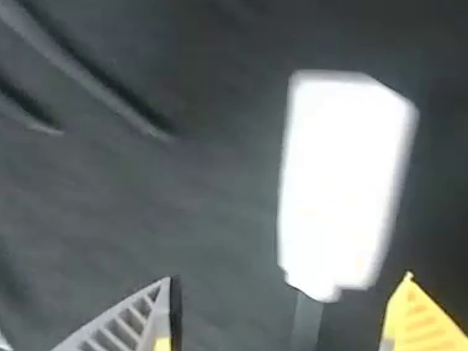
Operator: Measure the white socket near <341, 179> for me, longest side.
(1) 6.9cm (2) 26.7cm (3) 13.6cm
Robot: (1)
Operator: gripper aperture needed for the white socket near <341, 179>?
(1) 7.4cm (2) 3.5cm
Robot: (2)
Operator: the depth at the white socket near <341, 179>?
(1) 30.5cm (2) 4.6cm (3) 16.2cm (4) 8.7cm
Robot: (3)
